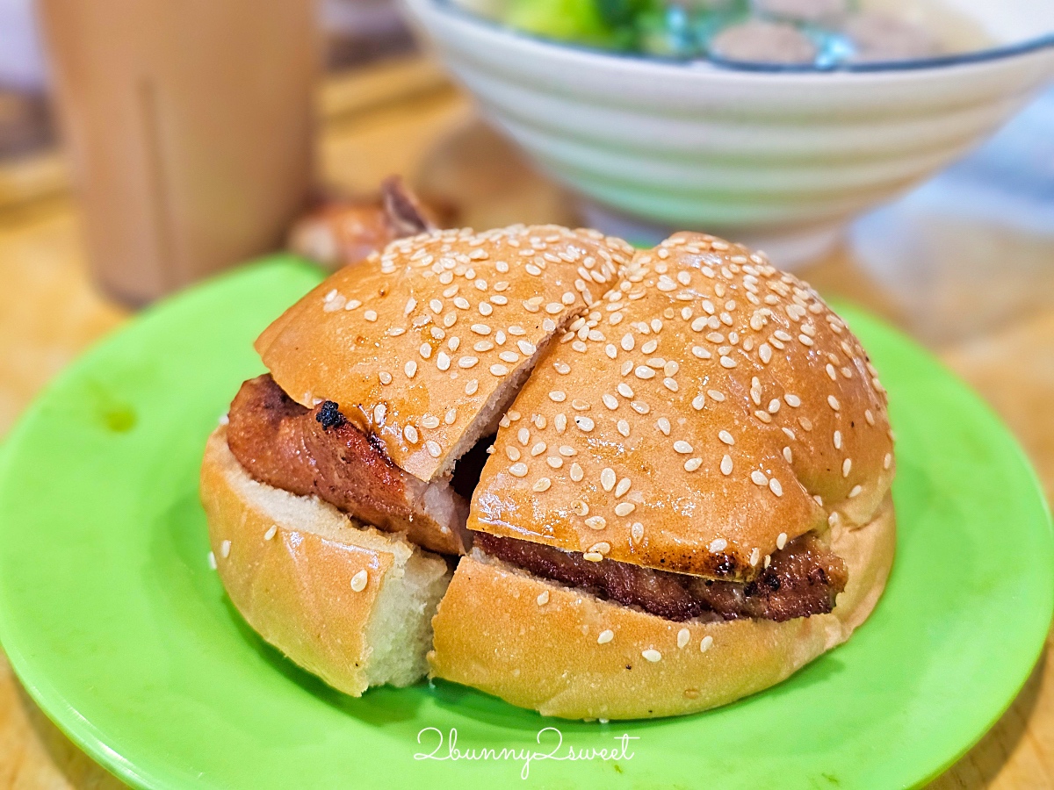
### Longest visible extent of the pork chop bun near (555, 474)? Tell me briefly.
At full length, the pork chop bun near (555, 474) measures close to 11.0 cm.

